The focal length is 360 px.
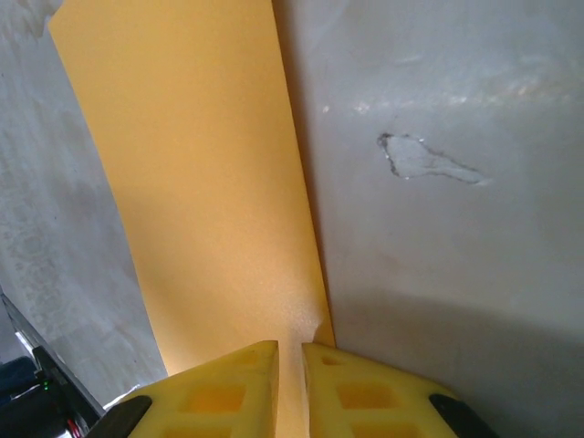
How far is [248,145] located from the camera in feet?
0.267

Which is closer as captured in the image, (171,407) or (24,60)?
(171,407)

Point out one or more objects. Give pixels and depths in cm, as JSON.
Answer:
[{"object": "paper", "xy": [201, 182], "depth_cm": 9.9}]

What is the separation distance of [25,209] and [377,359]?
0.296m

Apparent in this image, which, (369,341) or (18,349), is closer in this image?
(369,341)

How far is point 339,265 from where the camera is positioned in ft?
0.248

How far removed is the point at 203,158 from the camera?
0.309ft

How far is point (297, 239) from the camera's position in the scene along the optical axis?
0.081 m

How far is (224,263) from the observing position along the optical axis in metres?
0.104

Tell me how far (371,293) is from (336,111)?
0.118 ft

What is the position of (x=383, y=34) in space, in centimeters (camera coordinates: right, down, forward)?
(1.4, -2.9, 5.5)

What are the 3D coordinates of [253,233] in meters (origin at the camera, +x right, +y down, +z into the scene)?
(-0.010, 0.003, 0.090)

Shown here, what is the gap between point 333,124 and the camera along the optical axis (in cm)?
6.6

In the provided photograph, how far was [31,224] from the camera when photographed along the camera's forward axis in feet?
0.889

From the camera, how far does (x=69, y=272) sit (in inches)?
9.24

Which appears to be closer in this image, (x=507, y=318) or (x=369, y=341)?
(x=507, y=318)

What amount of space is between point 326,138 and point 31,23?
15.3 cm

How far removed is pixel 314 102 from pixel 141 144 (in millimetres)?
70
